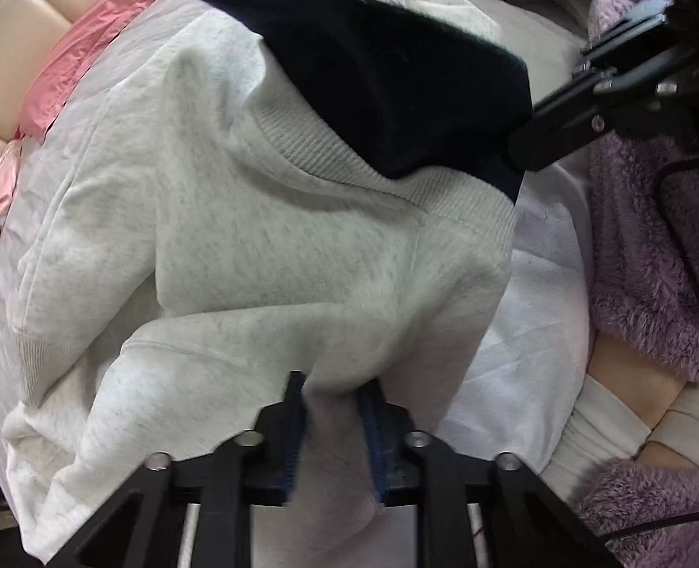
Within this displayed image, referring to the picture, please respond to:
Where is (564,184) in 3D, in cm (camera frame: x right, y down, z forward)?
(14.7, -6.9, 16.2)

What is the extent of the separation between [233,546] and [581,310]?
205mm

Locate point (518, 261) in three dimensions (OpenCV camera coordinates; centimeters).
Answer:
(10.0, -1.4, 16.2)

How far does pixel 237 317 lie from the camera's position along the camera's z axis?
0.108 m

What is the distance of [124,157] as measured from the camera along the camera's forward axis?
0.371 feet

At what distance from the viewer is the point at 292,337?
105mm

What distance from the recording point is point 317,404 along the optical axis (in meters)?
0.100

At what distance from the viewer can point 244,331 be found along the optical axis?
0.106m

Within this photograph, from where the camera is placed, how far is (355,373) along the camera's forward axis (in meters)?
0.098

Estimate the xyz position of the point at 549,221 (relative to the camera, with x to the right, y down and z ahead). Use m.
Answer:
(0.127, -0.041, 0.161)

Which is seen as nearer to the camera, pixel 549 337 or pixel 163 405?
pixel 163 405

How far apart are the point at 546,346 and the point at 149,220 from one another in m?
0.225

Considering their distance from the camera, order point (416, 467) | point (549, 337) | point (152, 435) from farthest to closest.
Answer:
point (549, 337)
point (152, 435)
point (416, 467)

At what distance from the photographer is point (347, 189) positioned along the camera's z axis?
93 mm

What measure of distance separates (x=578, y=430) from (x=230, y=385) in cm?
20.1

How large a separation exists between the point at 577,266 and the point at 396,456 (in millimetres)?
169

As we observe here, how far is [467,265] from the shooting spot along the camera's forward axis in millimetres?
87

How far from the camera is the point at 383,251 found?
99 millimetres

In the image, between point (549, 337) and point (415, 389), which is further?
point (549, 337)

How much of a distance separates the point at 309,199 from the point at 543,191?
15.9 centimetres

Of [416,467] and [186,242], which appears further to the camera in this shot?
[186,242]

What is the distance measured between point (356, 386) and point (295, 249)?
0.051 meters

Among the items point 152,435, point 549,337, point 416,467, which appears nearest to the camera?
point 416,467
